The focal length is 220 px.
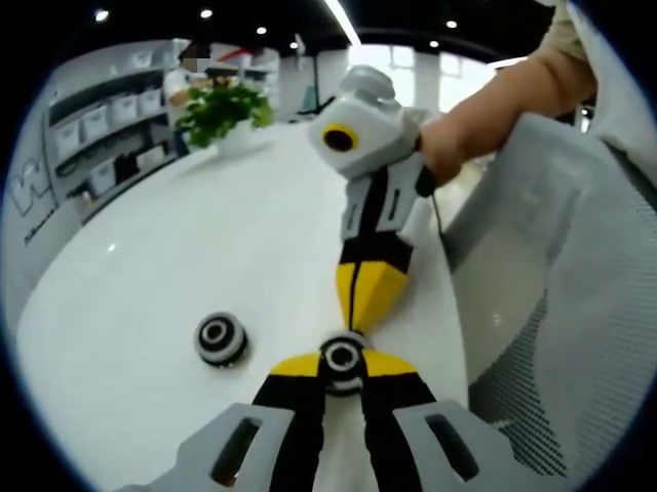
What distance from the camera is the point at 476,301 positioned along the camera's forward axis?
187mm

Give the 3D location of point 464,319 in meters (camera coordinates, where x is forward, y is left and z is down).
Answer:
(0.190, -0.132, 0.069)

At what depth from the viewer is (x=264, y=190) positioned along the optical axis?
0.377 meters

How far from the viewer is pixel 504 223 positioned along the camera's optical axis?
0.572ft

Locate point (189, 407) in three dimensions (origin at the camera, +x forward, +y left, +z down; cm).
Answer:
(10.0, 10.5, 11.2)

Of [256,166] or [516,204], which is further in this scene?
[256,166]

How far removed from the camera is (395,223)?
0.441ft

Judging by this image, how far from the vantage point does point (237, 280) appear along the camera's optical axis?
0.201 metres

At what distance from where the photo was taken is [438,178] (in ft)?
0.621

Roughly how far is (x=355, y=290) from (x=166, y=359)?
0.171 metres

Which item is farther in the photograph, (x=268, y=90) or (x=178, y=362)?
(x=268, y=90)

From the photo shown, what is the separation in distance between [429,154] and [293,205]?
21.0 cm

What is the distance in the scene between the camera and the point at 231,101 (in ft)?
1.668

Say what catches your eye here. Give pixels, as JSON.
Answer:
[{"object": "grey mesh chair", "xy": [575, 309]}]

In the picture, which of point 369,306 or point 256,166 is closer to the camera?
point 369,306

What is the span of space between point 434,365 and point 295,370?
0.100 metres

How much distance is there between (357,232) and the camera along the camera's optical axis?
0.547ft

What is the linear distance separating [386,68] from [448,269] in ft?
16.287
